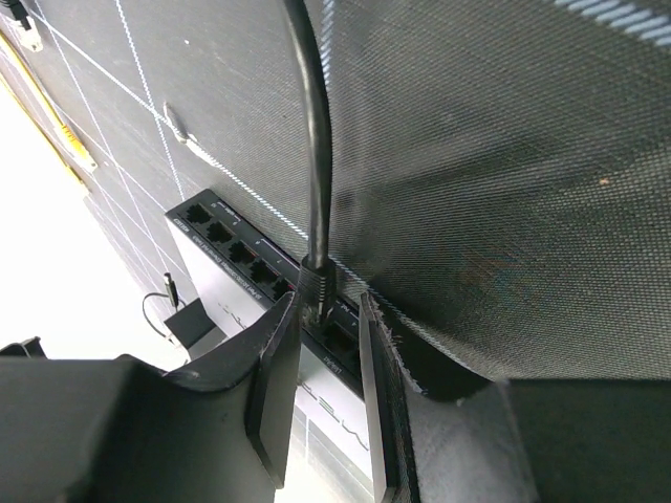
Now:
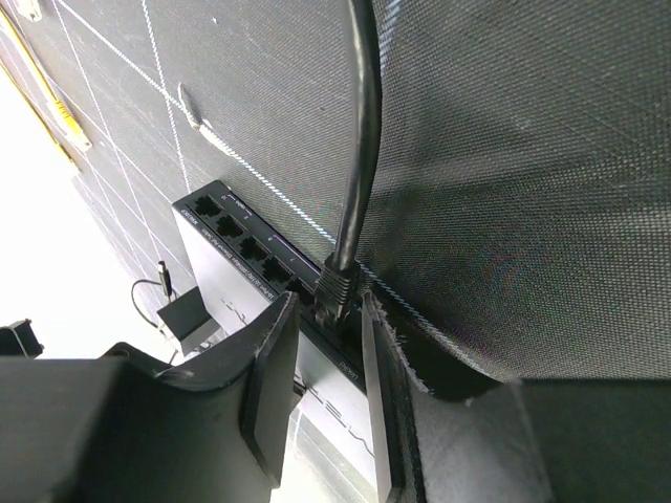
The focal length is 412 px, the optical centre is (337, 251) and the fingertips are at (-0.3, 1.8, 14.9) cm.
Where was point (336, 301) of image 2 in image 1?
[316, 299]
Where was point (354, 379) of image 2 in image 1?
[338, 373]
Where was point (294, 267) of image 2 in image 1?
[280, 269]
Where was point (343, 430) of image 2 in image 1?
[338, 425]
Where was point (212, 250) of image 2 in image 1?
[203, 256]
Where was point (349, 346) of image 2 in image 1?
[334, 342]
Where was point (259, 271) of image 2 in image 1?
[247, 274]
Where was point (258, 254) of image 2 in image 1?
[246, 257]
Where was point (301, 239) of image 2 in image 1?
[284, 241]
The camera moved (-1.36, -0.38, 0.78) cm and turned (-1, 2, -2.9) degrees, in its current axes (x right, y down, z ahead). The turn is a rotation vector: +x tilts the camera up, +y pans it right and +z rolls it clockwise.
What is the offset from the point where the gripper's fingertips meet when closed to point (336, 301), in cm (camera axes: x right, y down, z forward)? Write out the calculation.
Same point in image 1: (316, 299)
Lens distortion: small
With the camera's turn undone = (316, 299) rotated by (1, -2, 2.9) degrees = (299, 290)
Disparity in x = 299 - 336 = -37 px
Pixels from centre = 299 - 337 = -38 px
Depth = (focal length × move right - pixels from centre × move ahead) / disparity = (412 × (-1.36) - (-38) × 0.78) / (-37) = (-560.32 - (-29.64)) / (-37) = -530.68 / (-37) = 14.3 cm
Right of the camera = (x - centre x) × depth / focal length = (336 - 337) × 14.3 / 412 = 0.0 cm
Down from the camera = (y - centre y) × depth / focal length = (301 - 251) × 14.3 / 412 = 1.7 cm
Offset = (right, down, depth) - fingertips = (0.0, 1.7, 14.3) - (-0.3, 1.8, 14.9) = (0.3, -0.1, -0.6) cm
Between the fingers? yes
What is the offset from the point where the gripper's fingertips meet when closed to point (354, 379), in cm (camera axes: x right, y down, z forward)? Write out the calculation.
Same point in image 1: (338, 373)
Lens distortion: small
With the camera's turn undone = (338, 373) rotated by (1, -2, 2.9) degrees = (318, 365)
Disparity in x = 318 - 354 = -36 px
Pixels from centre = 318 - 337 = -19 px
Depth = (focal length × move right - pixels from centre × move ahead) / disparity = (412 × (-1.36) - (-19) × 0.78) / (-36) = (-560.32 - (-14.82)) / (-36) = -545.5 / (-36) = 15.2 cm
Right of the camera = (x - centre x) × depth / focal length = (354 - 337) × 15.2 / 412 = 0.6 cm
Down from the camera = (y - centre y) × depth / focal length = (379 - 251) × 15.2 / 412 = 4.7 cm
Offset = (right, down, depth) - fingertips = (0.6, 4.7, 15.2) - (-0.3, 1.8, 14.9) = (0.9, 2.9, 0.3) cm
Between the fingers? no
